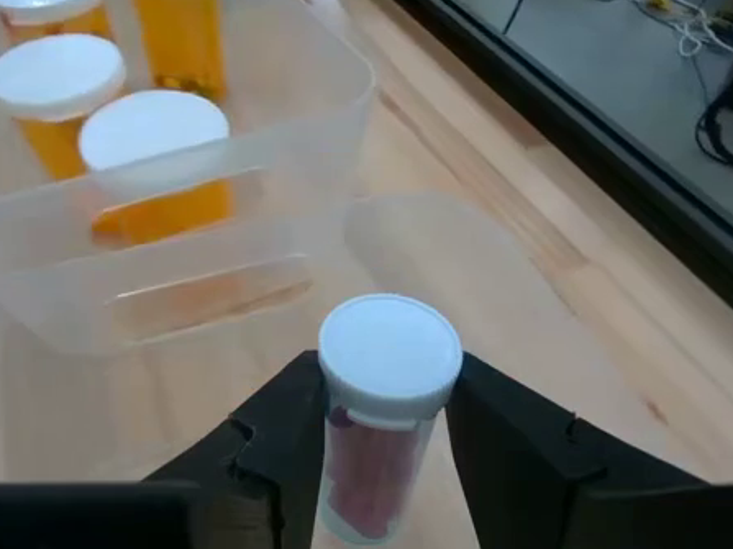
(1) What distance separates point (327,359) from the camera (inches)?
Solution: Looks like 3.6in.
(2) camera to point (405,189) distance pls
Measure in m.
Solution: It's about 0.261m away.
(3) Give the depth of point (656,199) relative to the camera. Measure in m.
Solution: It's about 0.246m away.
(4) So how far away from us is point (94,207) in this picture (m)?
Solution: About 0.141m.
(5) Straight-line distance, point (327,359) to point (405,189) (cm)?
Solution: It's about 18.1cm.
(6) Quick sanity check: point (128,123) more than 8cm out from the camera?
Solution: yes
